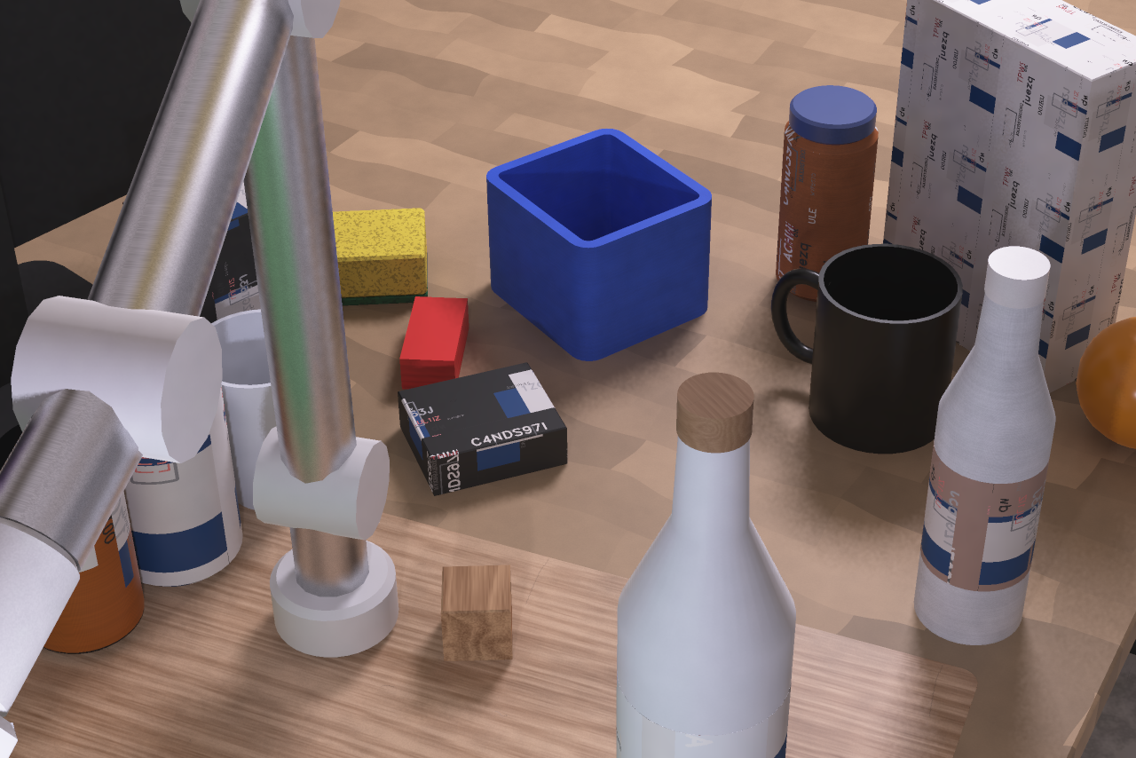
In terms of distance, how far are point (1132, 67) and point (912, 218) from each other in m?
0.203

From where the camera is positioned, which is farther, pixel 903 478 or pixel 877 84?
pixel 877 84

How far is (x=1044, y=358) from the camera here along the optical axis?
4.101 feet

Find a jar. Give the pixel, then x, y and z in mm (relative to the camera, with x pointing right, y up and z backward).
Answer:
(825, 178), at (168, 130, -1293)

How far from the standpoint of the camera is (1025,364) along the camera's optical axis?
99.6 cm

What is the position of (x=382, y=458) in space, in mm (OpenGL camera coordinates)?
(-99, -42, -1054)

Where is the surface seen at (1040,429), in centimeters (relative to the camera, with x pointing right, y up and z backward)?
(24.0, -2.5, -101.1)

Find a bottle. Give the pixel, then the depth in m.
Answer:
(989,464), 1.015 m

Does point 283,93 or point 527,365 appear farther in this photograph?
point 527,365

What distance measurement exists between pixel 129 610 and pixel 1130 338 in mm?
606

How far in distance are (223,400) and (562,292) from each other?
10.81 inches

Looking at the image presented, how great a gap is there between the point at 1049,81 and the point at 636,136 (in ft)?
1.459

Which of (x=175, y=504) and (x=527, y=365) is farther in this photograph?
(x=527, y=365)

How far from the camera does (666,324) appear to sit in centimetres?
132.9

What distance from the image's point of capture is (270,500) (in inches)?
40.75

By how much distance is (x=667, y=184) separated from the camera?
1330 mm

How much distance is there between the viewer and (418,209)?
1386mm

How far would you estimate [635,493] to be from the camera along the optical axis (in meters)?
1.197

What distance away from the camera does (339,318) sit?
98.1 cm
